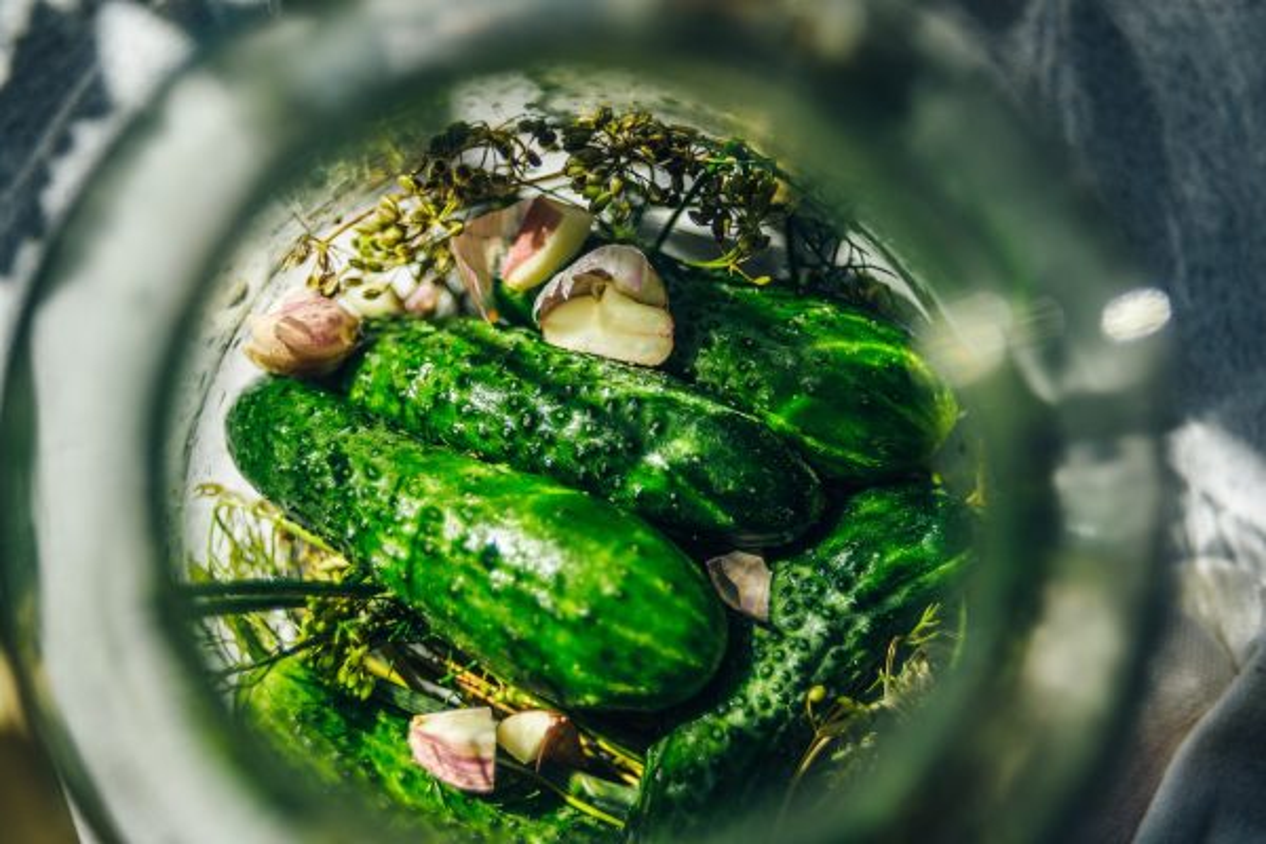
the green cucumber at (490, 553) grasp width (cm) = 4
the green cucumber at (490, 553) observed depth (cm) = 30
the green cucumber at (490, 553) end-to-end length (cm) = 11
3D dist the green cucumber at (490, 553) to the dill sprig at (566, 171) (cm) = 8
